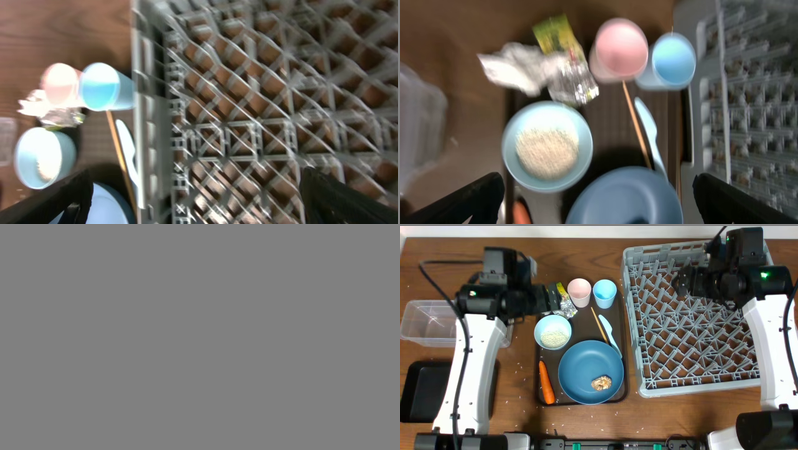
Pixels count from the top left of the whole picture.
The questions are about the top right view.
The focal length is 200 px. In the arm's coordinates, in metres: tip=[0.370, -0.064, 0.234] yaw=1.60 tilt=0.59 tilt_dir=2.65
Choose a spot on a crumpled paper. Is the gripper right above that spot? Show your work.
Crumpled paper: pixel (515, 65)
Going straight down, the gripper lands at: (552, 140)
Gap right in the image ≈ -0.055 m
Gap up in the image ≈ 0.108 m
Image right, in the arm's axes = (cos(yaw), sin(yaw)) = (cos(1.60), sin(1.60)) = (-0.029, 1.000)
Image up, in the arm's axes = (-sin(yaw), cos(yaw)) = (-1.000, -0.029)
Move = gap right × image right + gap up × image up = -0.055 × (-0.029, 1.000) + 0.108 × (-1.000, -0.029) = (-0.106, -0.058) m
Goal = tip + move = (0.370, -0.064) + (-0.106, -0.058) = (0.264, -0.122) m
Length of the move = √((-0.106)² + (-0.058)²) = 0.121 m
Lined up (within 0.02 m)? 0.121 ≥ 0.02, so no
